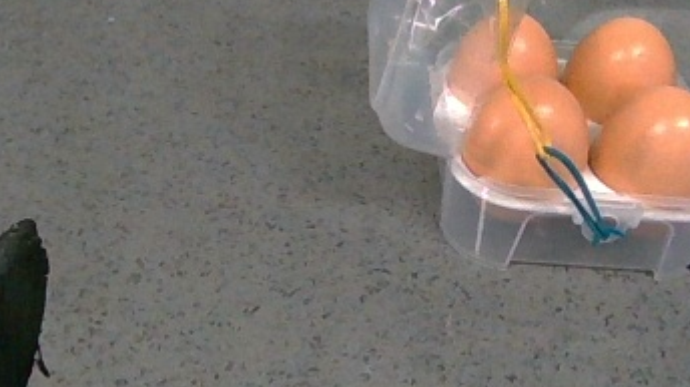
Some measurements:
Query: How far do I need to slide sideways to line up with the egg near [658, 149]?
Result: right by 10.4 cm
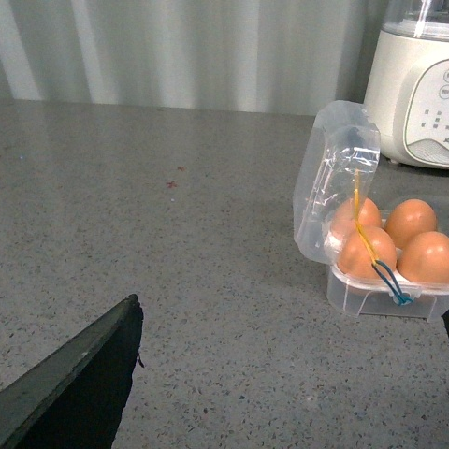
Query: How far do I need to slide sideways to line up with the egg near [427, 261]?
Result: right by 10.4 cm
